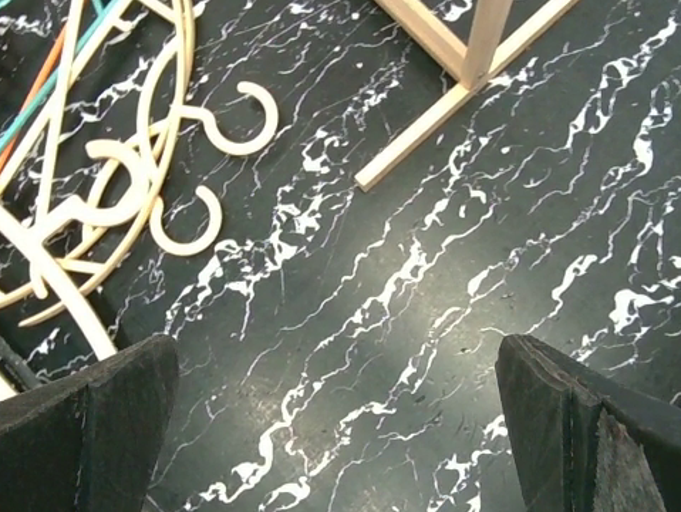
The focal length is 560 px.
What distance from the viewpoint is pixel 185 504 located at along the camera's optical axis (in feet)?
1.60

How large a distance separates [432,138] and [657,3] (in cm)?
24.1

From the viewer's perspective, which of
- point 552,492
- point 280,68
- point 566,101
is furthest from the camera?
point 280,68

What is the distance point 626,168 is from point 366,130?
0.23 metres

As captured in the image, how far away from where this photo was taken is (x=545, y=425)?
0.361ft

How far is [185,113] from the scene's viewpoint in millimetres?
515

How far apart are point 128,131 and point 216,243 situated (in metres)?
0.14

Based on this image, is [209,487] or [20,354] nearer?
[209,487]

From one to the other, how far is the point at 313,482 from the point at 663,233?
375 mm

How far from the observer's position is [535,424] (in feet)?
0.38

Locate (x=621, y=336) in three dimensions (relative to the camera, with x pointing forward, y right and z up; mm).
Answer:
(467, 243, -69)

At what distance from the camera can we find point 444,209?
1.636 feet

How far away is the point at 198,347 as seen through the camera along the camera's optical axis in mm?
506

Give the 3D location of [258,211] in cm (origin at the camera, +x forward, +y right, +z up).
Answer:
(51.7, -7.5, 4.0)

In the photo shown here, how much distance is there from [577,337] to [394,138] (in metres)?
0.24

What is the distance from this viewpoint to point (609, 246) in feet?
1.57

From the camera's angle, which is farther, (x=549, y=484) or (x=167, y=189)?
(x=167, y=189)

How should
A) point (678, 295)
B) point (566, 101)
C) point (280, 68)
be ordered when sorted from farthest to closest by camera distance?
point (280, 68), point (566, 101), point (678, 295)

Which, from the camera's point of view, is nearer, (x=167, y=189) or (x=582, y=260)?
(x=582, y=260)

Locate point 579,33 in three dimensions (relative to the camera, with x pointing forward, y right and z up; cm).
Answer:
(50.8, 21.9, 20.4)

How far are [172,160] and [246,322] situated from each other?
0.17m

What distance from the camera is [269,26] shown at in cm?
54.0

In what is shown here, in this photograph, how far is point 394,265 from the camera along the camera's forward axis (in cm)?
49.7
